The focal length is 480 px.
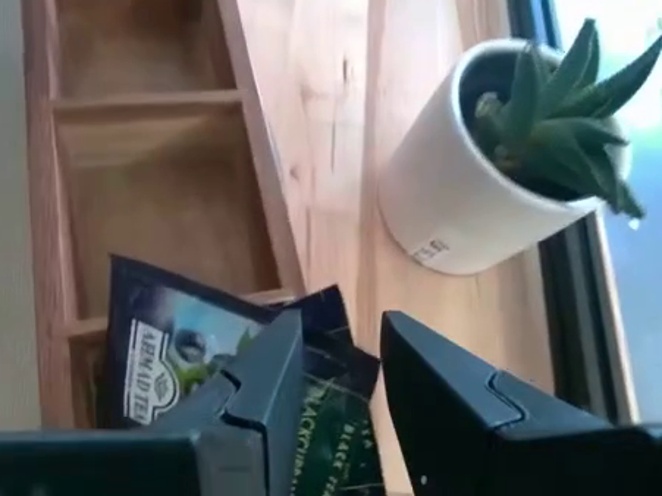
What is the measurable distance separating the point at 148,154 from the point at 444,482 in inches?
6.67

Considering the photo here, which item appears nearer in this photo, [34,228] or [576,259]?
[34,228]

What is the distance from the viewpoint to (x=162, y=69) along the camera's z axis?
0.699 feet

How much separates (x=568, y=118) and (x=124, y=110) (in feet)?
0.510

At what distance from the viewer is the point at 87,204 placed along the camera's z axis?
187mm

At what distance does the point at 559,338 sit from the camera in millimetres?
224

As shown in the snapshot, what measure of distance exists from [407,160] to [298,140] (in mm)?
58

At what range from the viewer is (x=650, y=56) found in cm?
16.5

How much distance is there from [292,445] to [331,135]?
0.178 metres

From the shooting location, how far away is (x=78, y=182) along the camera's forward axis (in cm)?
18.5

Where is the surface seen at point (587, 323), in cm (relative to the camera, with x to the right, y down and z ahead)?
(11.4, 3.4, 21.7)

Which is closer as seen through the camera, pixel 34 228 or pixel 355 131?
pixel 34 228

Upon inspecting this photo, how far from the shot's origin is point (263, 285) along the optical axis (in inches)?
7.66

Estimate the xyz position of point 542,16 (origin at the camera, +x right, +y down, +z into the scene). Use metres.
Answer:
(0.130, -0.142, 0.298)

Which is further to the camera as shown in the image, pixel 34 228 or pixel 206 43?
pixel 206 43

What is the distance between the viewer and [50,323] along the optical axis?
0.419 feet

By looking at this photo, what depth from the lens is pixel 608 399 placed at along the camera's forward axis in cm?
20.4

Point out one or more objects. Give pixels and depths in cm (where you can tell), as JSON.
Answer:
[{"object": "brown wooden tray", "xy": [143, 144], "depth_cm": 18.6}, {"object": "dark purple sachet", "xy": [331, 401]}, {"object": "plant", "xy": [493, 144], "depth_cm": 17.1}]
